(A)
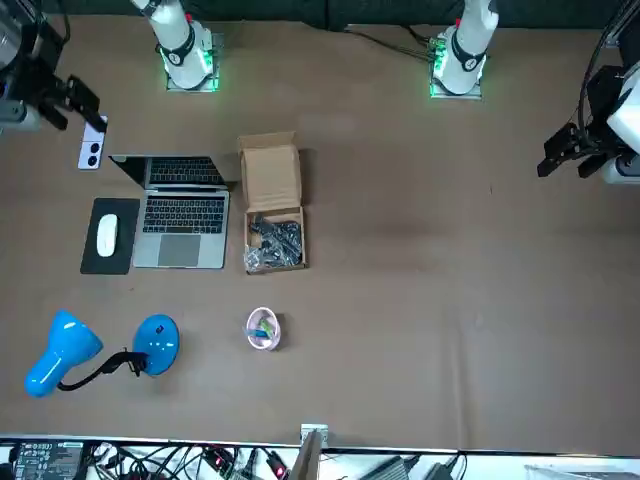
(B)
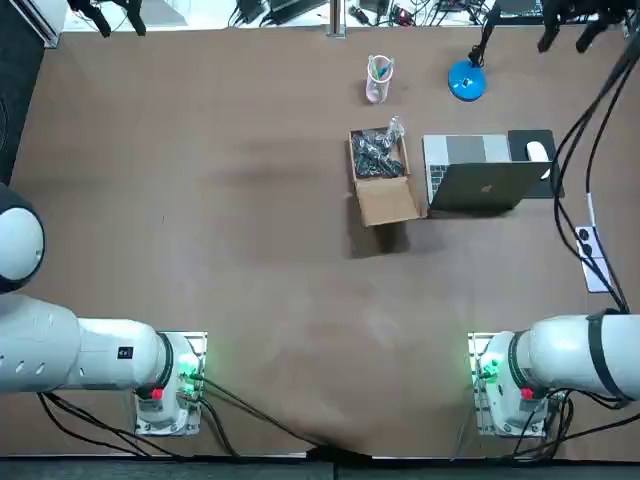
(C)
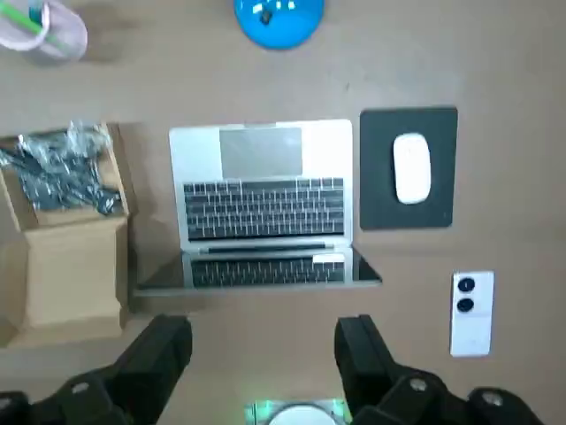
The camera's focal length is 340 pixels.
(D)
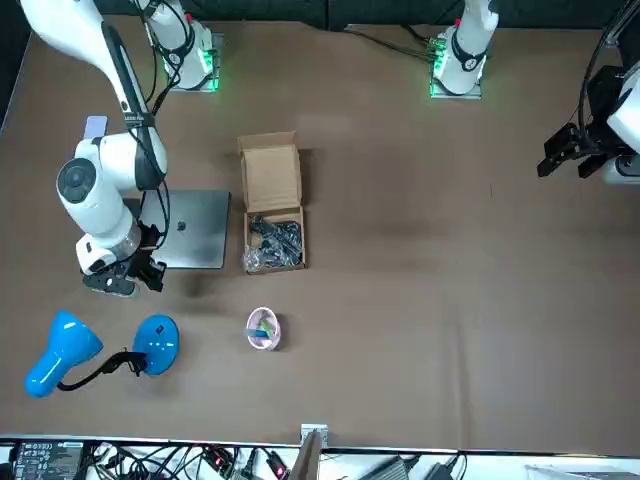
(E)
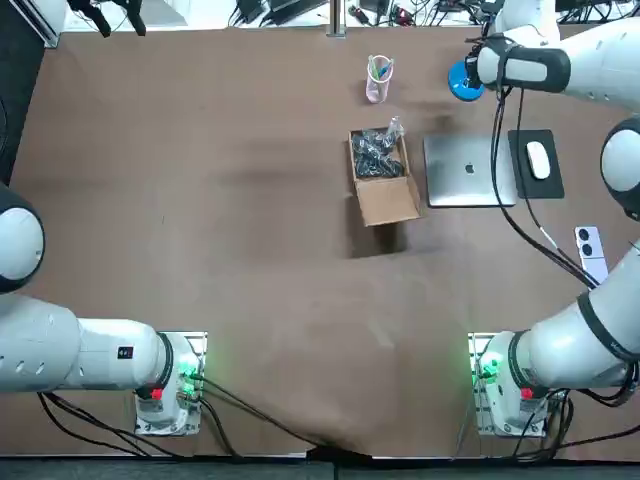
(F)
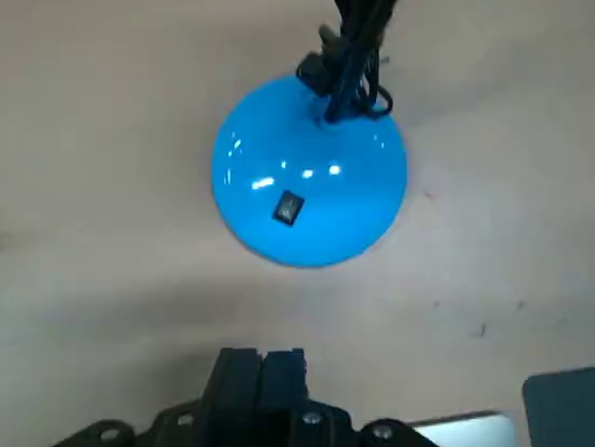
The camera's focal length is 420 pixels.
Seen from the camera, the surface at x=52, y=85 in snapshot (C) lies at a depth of 563 mm.
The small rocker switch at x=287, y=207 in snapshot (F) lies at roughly 268 mm from the camera.
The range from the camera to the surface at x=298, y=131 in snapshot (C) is 572 mm.
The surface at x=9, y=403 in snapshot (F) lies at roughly 280 mm from the camera.
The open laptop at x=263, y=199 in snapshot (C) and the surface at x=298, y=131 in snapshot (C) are 130 mm apart.
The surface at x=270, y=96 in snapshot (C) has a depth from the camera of 565 mm.
